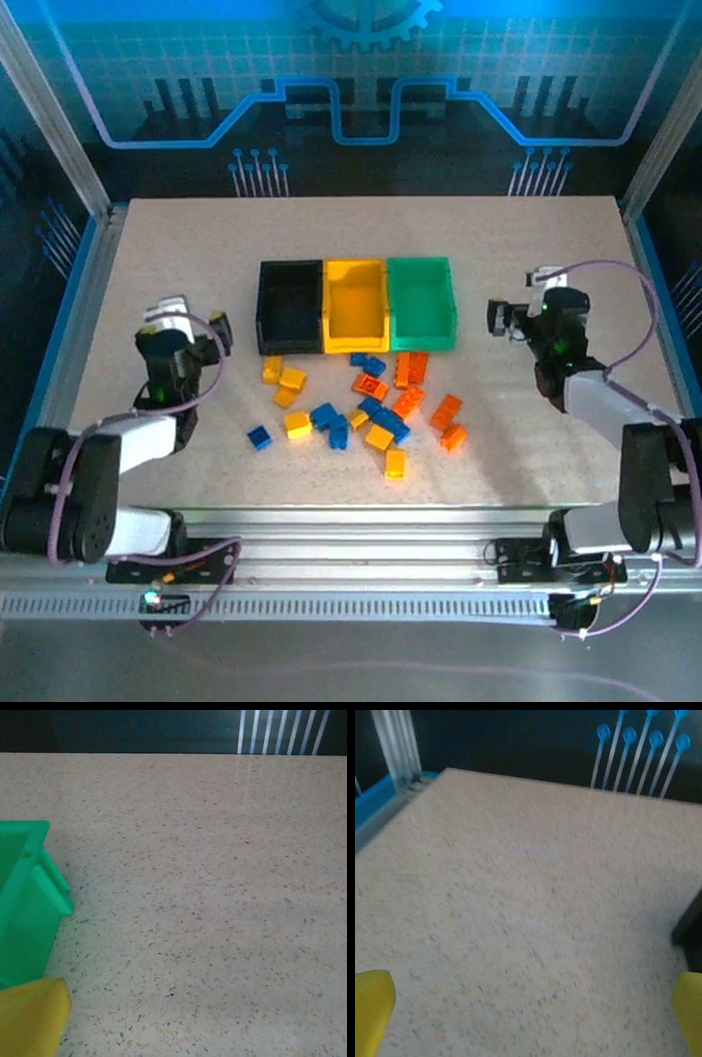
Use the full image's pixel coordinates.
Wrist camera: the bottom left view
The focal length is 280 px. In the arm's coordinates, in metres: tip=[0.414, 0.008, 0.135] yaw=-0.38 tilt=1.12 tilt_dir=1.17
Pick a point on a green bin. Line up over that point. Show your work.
Green bin: pixel (8, 905)
Spot straight below the gripper: (204, 1050)
Gap right in the image ≈ -0.118 m
Gap up in the image ≈ 0.066 m
Image right, in the arm's axes = (cos(yaw), sin(yaw)) = (cos(-0.38), sin(-0.38)) = (0.929, -0.371)
Image up, in the arm's axes = (-sin(yaw), cos(yaw)) = (0.371, 0.929)
Move = gap right · image right + gap up · image up = -0.118 · (0.929, -0.371) + 0.066 · (0.371, 0.929) = (-0.085, 0.105) m
Target = tip + move = (0.414, 0.008) + (-0.085, 0.105) = (0.329, 0.113) m
Distance to move = √((-0.085)² + 0.105²) = 0.135 m
Already lined up (within 0.02 m)? 0.135 ≥ 0.02, so no
